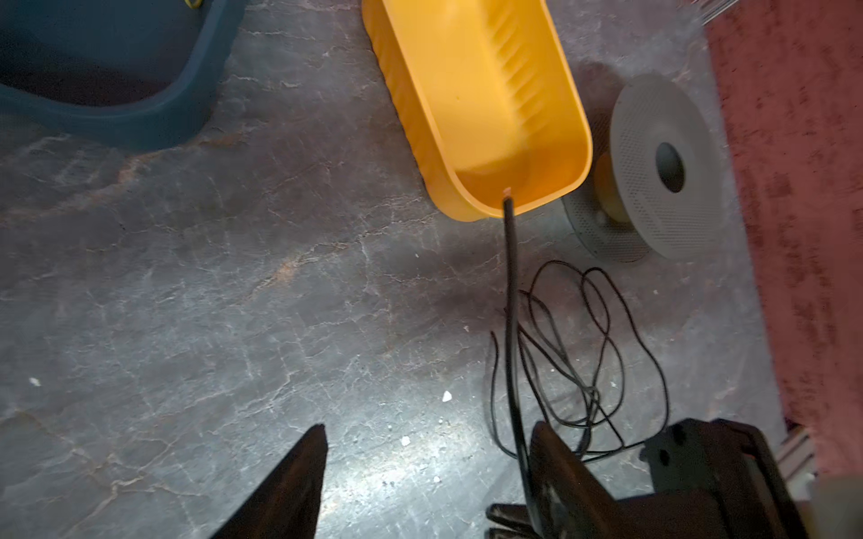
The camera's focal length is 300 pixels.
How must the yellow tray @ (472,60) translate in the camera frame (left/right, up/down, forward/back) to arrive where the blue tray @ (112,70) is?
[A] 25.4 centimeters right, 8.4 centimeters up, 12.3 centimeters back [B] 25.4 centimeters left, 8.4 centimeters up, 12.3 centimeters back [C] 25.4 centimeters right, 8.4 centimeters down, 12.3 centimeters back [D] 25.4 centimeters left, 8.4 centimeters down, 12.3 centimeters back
D
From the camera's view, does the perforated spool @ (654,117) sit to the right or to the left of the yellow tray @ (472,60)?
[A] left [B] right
B
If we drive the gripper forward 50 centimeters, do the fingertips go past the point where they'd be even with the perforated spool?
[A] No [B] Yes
B
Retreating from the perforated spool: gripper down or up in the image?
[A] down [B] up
A
